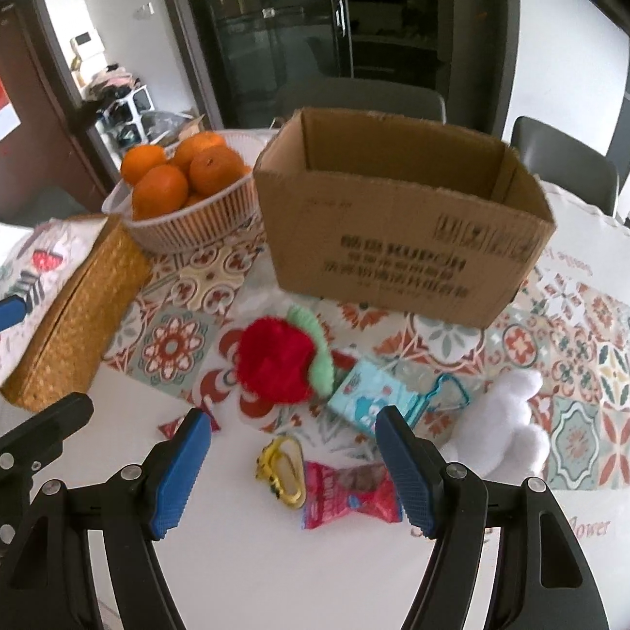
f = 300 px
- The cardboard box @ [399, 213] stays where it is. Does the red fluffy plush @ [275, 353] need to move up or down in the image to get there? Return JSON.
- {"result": "up"}
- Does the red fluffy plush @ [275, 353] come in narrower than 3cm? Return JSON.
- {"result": false}
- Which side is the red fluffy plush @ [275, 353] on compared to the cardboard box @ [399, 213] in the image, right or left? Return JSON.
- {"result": "left"}
